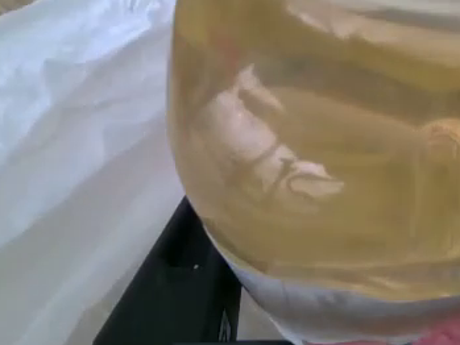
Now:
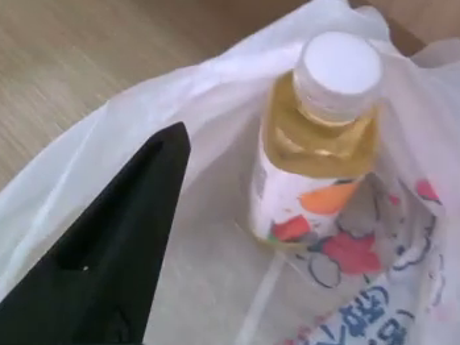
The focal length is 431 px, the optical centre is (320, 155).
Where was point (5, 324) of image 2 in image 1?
on the gripper
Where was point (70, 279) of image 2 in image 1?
on the gripper
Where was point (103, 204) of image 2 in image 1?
on the gripper
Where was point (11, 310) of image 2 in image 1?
on the gripper
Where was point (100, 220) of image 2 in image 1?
on the gripper
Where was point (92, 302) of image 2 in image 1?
on the gripper
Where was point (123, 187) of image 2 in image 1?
on the gripper
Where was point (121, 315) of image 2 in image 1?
on the gripper
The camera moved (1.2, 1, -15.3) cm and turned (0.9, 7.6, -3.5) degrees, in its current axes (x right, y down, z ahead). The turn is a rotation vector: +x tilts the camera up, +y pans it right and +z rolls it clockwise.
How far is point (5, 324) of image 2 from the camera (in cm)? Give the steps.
Match in image 1: it moves with the camera, so can't triangulate
Depth by eye: about 7.3 cm
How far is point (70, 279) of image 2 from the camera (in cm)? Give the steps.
Match in image 1: it moves with the camera, so can't triangulate
Depth by eye: about 8.2 cm
